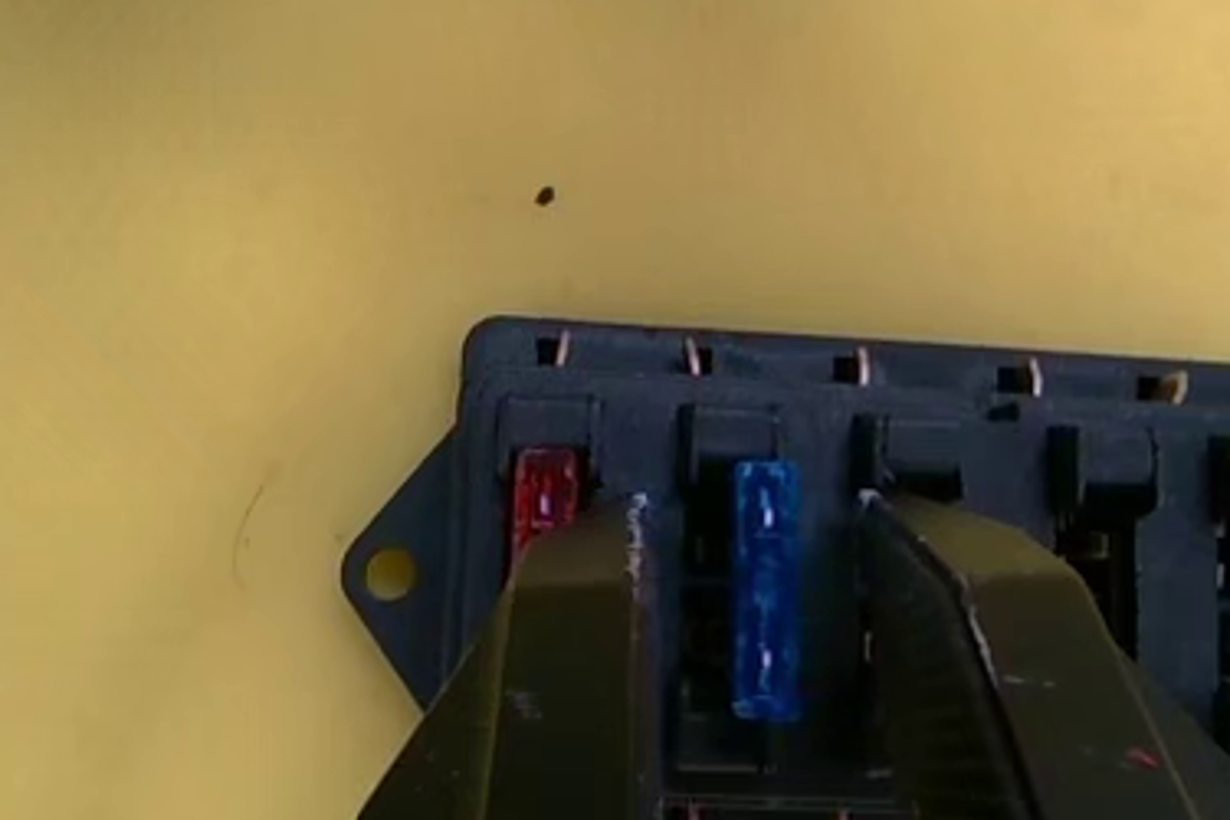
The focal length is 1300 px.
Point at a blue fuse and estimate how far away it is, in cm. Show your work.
Location: (762, 588)
Edge pixels: (763, 719), (768, 460)
Span in the image = √((768 − 763)² + (719 − 460)²) = 259 px
Physical span ≈ 2.1 cm
Depth = focal length × physical span ÷ span in the image = 1300 × 2.1 ÷ 259 = 10.5 cm
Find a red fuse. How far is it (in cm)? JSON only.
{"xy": [542, 496], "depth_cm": 10.7}
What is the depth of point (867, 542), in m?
0.106
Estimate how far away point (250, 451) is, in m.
0.126
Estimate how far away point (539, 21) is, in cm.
13.3
